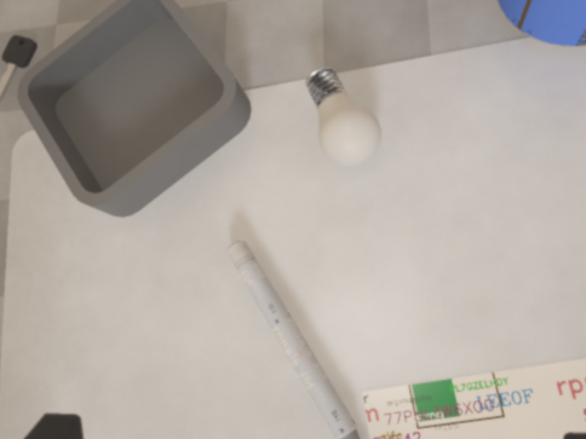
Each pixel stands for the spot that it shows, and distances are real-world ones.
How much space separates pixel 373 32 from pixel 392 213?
4.05 inches

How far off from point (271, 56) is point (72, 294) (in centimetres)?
17.2

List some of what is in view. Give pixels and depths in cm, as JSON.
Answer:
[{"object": "key", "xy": [15, 59], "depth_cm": 31.7}, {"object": "tray", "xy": [132, 102], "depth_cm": 29.0}, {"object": "bulb", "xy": [343, 121], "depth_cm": 23.0}]

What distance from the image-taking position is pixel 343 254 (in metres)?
0.247

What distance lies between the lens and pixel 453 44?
260 mm

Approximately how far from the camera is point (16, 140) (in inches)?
12.08

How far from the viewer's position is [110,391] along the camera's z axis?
0.258 m

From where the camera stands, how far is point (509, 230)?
23.3cm

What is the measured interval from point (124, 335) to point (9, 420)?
76 millimetres

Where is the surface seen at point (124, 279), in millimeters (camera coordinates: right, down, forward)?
(-90, 32, 270)

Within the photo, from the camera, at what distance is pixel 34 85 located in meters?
0.283

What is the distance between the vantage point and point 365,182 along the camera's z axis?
0.830 ft

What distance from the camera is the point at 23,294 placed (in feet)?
0.922

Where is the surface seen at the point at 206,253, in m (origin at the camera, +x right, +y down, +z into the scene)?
(-0.045, 0.018, 0.263)
